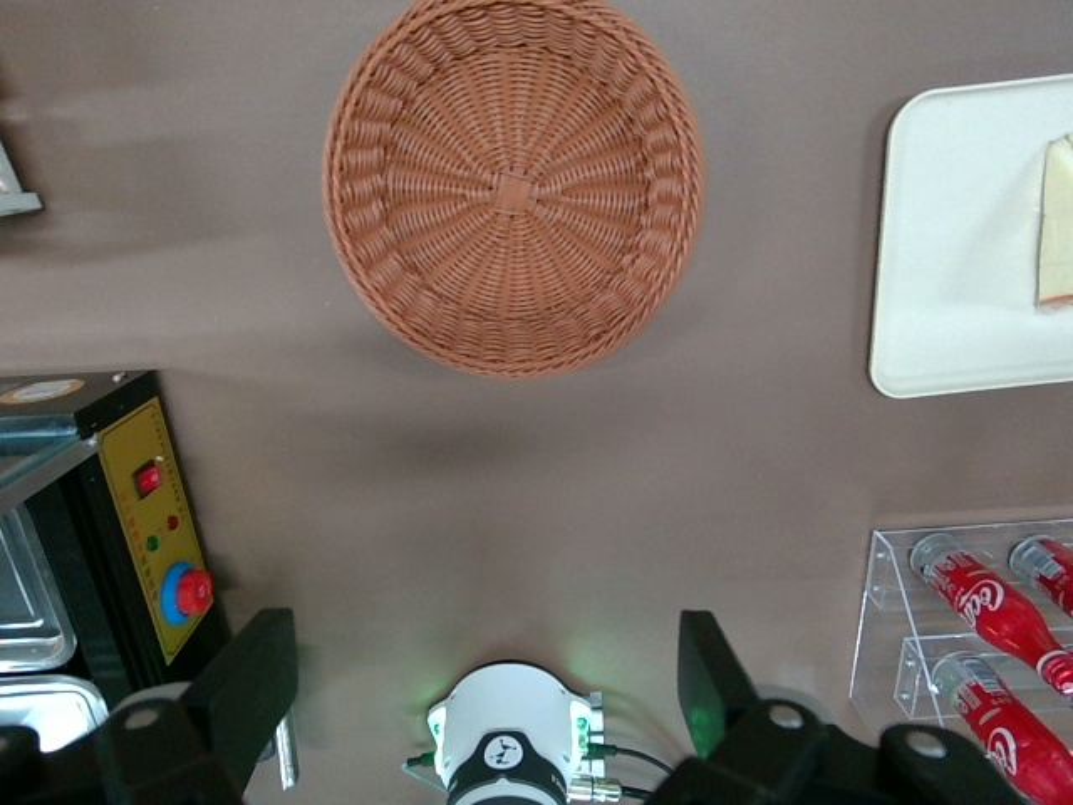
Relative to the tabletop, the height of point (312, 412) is 0.0 centimetres.
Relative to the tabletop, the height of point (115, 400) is 7.1 centimetres.
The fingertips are 45.0 centimetres off the tabletop.
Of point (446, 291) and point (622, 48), point (446, 291) is lower.
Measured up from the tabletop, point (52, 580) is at 12.4 centimetres.
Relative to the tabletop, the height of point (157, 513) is 6.7 centimetres.
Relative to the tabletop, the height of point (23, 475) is 18.8 centimetres.
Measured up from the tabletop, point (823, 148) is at 0.0 centimetres.
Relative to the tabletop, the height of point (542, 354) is 4.7 centimetres.
